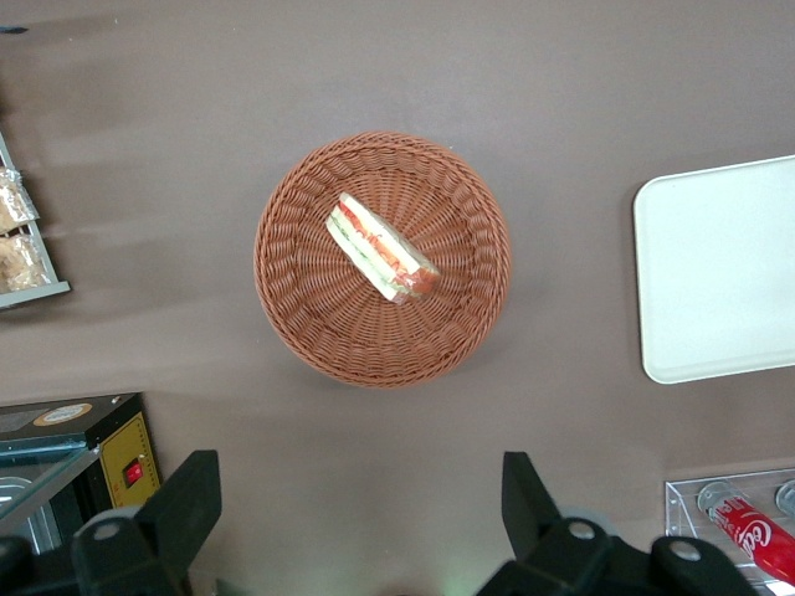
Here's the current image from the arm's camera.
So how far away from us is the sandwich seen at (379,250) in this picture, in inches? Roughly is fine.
~19 in

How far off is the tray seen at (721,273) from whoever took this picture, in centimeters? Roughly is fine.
~60 cm

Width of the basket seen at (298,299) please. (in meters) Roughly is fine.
~0.29 m

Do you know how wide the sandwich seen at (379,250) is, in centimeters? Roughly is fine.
~5 cm

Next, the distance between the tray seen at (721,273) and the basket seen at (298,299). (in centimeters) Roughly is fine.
~53 cm

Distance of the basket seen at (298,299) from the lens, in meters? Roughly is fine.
~0.60 m

